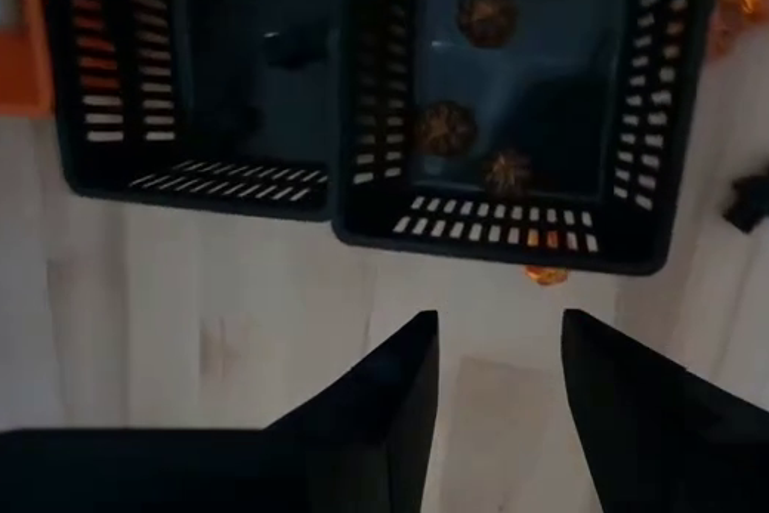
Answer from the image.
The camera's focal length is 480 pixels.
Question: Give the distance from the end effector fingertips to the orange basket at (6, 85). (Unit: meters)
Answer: about 0.213 meters

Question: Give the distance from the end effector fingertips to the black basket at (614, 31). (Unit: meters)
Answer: about 0.141 meters

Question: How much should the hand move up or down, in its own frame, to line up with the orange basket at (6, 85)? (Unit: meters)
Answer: up by 0.051 meters

